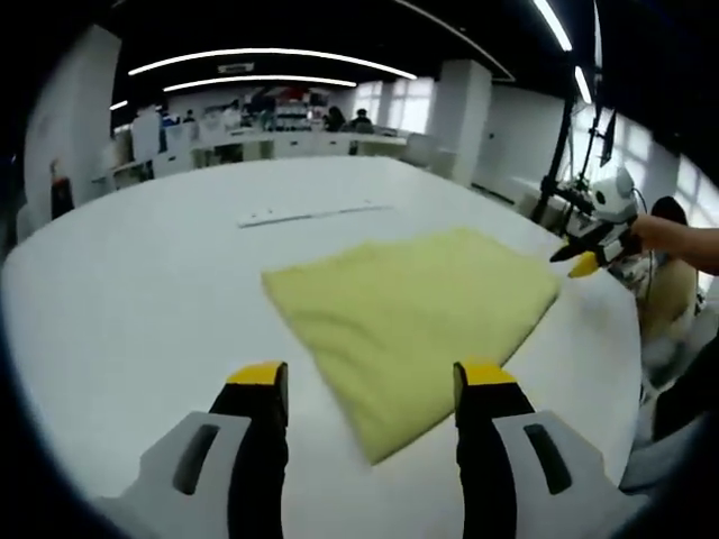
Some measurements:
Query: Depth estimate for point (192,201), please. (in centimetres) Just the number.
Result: 40.3
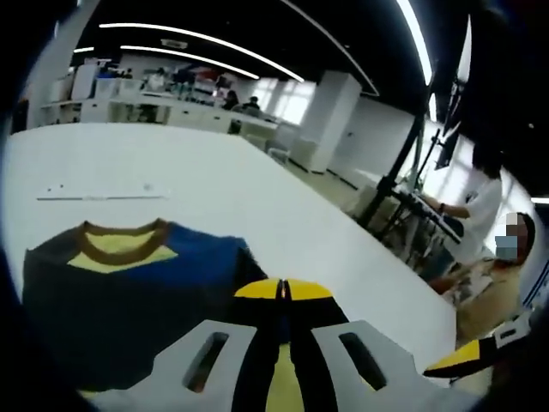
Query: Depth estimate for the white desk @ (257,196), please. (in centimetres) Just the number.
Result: 38.9
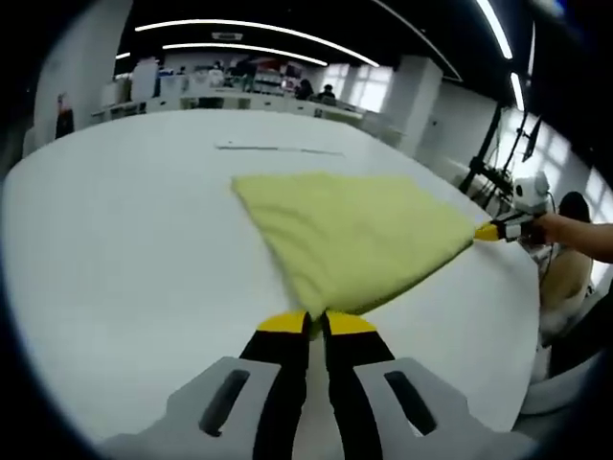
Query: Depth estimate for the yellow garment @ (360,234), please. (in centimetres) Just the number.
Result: 20.4
